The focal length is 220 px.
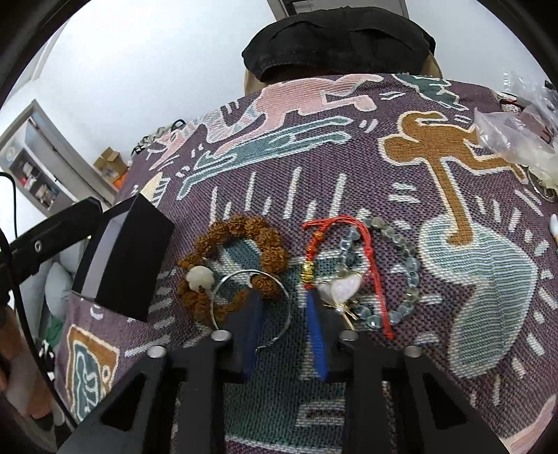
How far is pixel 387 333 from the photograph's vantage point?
0.102m

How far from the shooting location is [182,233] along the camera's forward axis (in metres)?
0.213

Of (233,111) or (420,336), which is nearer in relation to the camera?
(420,336)

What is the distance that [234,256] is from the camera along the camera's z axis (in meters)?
0.172

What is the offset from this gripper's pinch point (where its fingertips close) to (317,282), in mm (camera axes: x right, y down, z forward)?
(22, -9, 8)

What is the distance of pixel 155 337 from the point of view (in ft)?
0.512

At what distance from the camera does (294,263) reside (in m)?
0.151

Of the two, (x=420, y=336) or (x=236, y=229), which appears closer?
(x=420, y=336)

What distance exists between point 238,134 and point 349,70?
329mm

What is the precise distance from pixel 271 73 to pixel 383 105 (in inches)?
12.59

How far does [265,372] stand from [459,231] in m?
0.163

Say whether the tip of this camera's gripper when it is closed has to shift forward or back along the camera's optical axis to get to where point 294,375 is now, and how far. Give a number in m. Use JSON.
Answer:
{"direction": "back", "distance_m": 0.019}

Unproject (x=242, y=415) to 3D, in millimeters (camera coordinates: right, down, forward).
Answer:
(-26, 112, 103)

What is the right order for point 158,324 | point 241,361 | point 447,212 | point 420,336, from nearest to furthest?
point 241,361 → point 420,336 → point 447,212 → point 158,324

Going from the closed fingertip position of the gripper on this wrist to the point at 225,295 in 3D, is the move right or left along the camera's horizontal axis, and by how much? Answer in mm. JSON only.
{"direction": "left", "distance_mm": 45}

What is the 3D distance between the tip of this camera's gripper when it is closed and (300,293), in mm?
13

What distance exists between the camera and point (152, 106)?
1.349 meters

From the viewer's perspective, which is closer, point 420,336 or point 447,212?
point 420,336

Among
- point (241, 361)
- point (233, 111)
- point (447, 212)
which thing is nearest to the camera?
point (241, 361)

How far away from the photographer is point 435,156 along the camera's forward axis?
0.154 meters

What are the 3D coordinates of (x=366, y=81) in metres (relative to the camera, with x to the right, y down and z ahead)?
(0.129, -0.246, 0.246)

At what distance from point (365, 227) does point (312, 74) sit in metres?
0.485

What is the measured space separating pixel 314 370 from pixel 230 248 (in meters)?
0.116

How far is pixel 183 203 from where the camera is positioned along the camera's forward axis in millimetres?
243

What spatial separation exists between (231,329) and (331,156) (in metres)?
0.179

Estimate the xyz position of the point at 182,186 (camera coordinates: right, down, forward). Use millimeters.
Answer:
(-139, -75, 269)

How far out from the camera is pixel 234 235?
171mm
